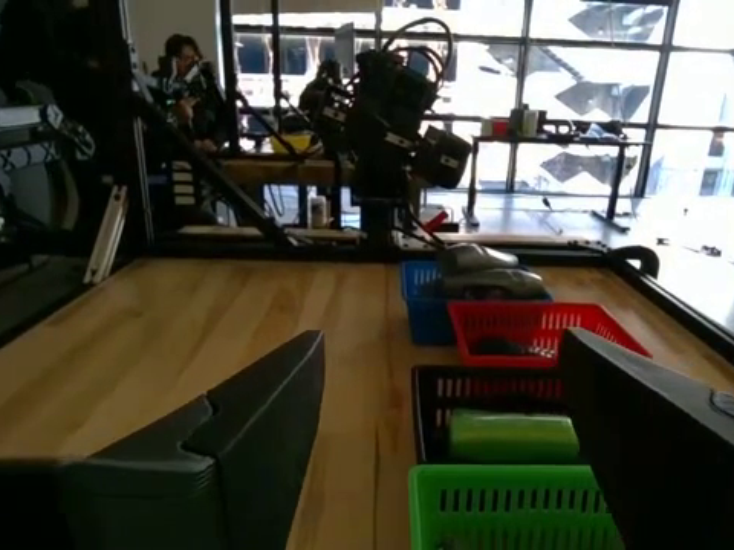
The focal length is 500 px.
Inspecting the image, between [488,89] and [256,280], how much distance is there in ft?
11.225

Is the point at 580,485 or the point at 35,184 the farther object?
the point at 35,184

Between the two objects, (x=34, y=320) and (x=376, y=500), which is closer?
(x=376, y=500)

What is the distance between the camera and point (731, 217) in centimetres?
360.3

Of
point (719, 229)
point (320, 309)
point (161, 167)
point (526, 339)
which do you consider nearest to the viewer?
point (526, 339)

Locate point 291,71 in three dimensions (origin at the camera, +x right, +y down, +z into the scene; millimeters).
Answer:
(-514, -1404, 3474)

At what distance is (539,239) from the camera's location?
834 millimetres

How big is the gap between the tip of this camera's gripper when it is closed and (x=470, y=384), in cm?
29.4

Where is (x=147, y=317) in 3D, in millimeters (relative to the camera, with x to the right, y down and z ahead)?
(-246, 47, 582)

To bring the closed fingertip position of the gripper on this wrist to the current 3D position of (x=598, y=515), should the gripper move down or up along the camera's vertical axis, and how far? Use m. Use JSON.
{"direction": "down", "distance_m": 0.120}

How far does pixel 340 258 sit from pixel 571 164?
3.451 m

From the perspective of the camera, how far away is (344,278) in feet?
2.278

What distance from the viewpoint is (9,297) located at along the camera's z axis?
621 millimetres

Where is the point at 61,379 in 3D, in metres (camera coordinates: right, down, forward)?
(-0.268, 0.092, 0.458)

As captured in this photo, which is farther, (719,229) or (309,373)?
(719,229)

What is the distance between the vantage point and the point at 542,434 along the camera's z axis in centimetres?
34.2

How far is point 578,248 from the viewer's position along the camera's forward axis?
0.771 metres

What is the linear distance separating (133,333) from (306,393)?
50.7 centimetres

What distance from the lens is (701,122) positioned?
3.545m

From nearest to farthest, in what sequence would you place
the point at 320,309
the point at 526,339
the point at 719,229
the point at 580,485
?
the point at 580,485, the point at 526,339, the point at 320,309, the point at 719,229

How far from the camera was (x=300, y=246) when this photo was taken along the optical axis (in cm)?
77.1

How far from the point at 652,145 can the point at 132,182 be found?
3885 millimetres

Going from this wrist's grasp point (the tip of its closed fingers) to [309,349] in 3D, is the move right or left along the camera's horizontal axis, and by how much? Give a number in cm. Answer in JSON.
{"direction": "left", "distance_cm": 3.0}

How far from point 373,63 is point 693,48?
393.7 cm

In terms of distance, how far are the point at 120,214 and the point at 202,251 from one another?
0.404ft

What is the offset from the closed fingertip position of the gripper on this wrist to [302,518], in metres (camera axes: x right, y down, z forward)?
(-0.058, 0.129, 0.198)

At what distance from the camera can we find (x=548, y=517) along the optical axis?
0.278 meters
